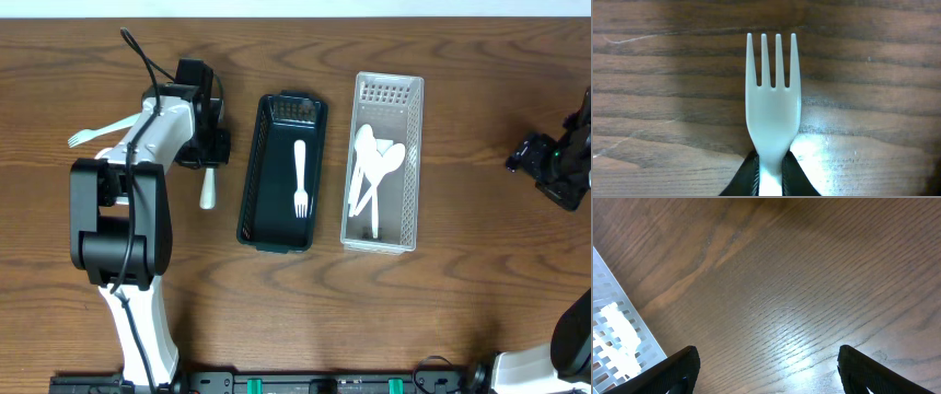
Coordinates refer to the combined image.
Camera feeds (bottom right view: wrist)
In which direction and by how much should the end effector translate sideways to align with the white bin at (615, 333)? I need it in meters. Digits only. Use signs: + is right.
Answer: -0.180
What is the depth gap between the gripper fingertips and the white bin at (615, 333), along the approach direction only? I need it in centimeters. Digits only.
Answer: 9.8
